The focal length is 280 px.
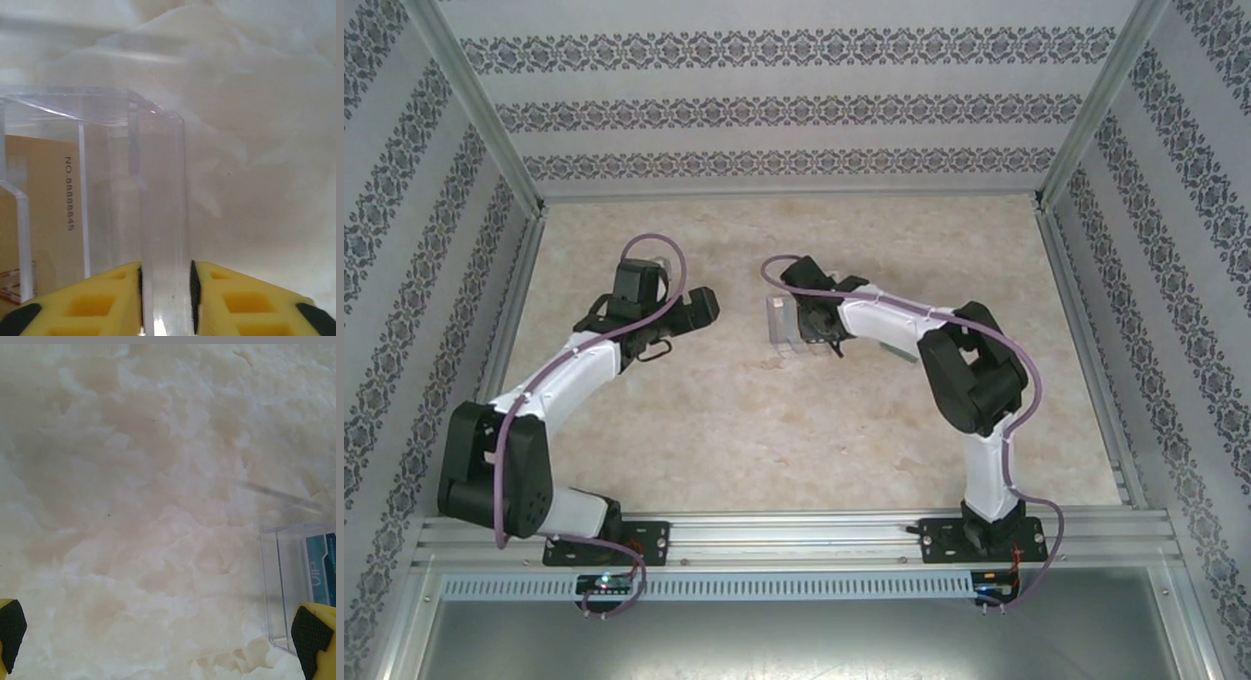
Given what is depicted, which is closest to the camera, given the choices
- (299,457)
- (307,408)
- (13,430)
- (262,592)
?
(13,430)

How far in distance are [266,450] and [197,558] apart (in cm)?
14.7

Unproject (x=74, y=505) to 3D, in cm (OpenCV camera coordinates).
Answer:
(-6.9, -0.4, 20.0)

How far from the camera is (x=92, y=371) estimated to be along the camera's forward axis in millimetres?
228

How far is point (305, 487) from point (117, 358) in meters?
0.239

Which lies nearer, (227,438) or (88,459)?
(88,459)

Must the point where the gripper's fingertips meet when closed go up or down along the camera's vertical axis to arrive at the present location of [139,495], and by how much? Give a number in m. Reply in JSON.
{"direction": "up", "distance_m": 0.048}

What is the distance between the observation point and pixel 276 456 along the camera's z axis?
0.305 meters

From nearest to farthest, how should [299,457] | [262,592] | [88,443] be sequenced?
1. [88,443]
2. [262,592]
3. [299,457]

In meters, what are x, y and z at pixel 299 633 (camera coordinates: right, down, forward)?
(0.043, 0.040, 0.092)

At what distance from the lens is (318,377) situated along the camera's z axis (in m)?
0.372

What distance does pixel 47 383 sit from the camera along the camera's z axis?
8.24 inches

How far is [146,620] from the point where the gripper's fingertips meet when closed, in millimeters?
124

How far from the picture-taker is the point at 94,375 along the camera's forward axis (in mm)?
228

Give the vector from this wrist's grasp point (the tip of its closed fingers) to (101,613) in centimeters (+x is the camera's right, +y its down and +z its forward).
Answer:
(-4.4, 3.8, 10.0)

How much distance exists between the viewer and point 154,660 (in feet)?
0.668

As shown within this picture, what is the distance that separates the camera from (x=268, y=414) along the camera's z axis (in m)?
0.313

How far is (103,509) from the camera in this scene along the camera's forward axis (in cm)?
21.0

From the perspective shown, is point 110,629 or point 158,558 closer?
point 110,629

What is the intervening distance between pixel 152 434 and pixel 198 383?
8.4cm

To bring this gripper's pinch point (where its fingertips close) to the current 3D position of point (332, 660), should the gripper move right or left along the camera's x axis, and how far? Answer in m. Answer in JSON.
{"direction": "right", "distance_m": 0.048}

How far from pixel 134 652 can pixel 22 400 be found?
0.667 feet

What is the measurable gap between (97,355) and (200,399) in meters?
0.104

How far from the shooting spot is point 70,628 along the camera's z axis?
0.183 meters

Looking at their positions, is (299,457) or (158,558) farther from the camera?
(299,457)

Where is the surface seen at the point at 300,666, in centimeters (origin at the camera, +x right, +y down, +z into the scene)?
(12.5, 14.7, 26.2)

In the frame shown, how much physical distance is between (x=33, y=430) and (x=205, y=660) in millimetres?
223
